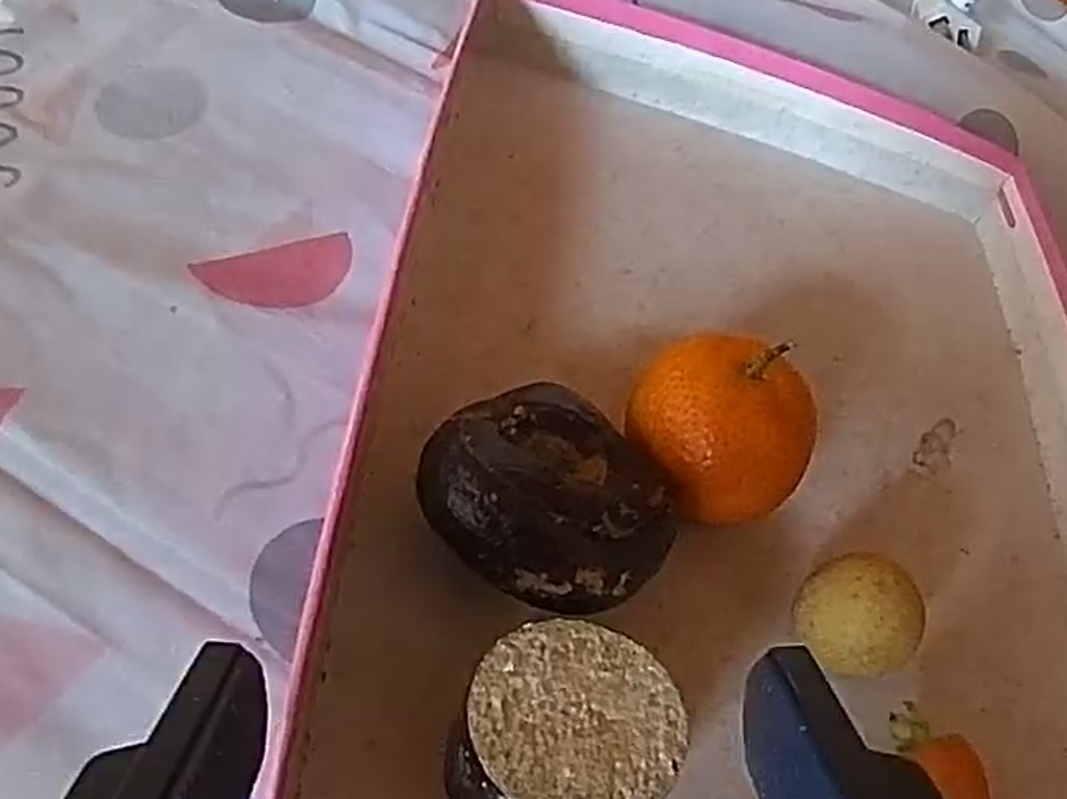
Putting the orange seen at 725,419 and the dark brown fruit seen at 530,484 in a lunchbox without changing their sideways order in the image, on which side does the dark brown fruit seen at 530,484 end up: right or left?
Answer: left
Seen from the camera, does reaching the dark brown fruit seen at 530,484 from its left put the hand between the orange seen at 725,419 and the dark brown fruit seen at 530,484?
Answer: no
